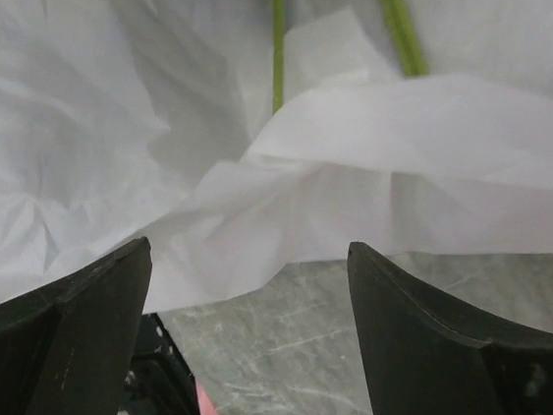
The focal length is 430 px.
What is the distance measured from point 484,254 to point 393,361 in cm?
16.5

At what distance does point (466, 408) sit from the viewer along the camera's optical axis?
0.064 meters

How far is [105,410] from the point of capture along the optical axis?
109 millimetres

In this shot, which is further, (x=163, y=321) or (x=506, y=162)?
(x=163, y=321)

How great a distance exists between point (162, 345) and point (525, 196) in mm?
281

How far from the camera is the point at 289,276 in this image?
0.929 ft

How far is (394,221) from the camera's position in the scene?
0.803ft

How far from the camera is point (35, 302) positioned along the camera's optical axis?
8.8 cm

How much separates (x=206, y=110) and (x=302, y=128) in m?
0.071

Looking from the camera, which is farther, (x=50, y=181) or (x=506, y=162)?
(x=50, y=181)

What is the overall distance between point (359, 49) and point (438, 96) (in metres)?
0.046

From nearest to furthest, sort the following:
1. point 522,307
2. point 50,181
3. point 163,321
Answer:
point 522,307 → point 50,181 → point 163,321

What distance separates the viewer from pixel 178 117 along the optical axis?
26.3 cm

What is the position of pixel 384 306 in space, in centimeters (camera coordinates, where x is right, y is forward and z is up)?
(2.6, 10.4, -2.4)

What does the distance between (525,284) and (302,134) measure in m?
0.147

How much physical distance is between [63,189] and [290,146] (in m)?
0.178

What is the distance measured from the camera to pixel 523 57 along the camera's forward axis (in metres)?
0.197

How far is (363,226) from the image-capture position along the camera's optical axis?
0.252 meters

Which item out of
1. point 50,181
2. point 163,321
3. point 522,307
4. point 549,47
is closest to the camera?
point 549,47

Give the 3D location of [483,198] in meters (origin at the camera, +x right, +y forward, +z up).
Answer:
(0.108, 0.225, 0.005)

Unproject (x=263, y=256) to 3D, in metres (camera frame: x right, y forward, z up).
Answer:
(-0.008, 0.261, -0.029)

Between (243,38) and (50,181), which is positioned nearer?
(243,38)

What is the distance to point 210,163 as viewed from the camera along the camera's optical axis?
0.877 ft
